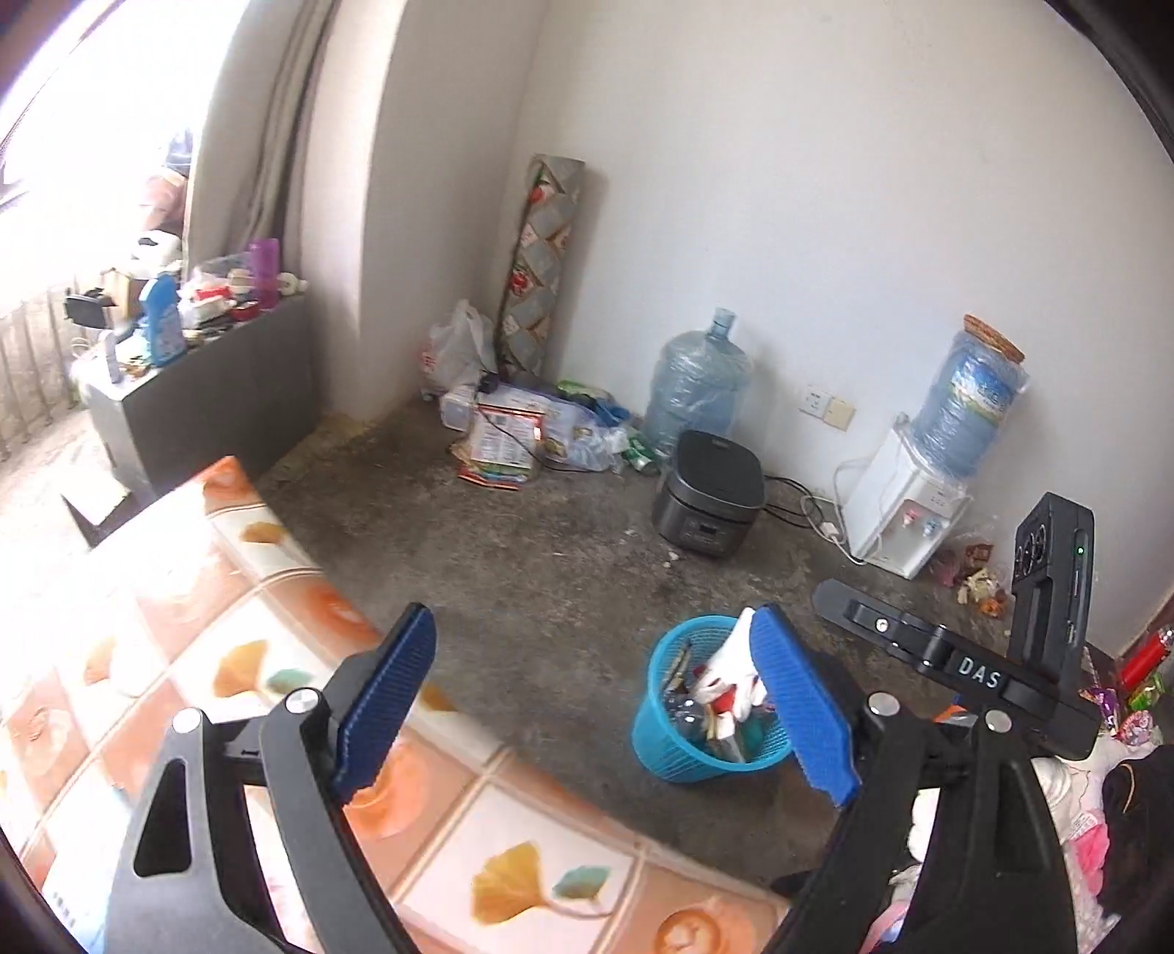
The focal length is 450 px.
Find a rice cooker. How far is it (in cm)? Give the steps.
Pixel: (709, 496)
Edges: (663, 480), (758, 512)
Apparent size = sqrt((758 - 663)^2 + (512 - 480)^2) = 100 px
Physical size ≈ 23.1 cm
Distance = focal length * physical size / apparent size = 450 * 23.1 / 100 = 104.0 cm
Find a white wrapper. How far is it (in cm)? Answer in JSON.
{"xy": [723, 672], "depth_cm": 61.2}
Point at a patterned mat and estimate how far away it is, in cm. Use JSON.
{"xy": [221, 661], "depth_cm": 20.3}
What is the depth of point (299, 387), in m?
1.016
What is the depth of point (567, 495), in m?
1.173
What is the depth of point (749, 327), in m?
1.259
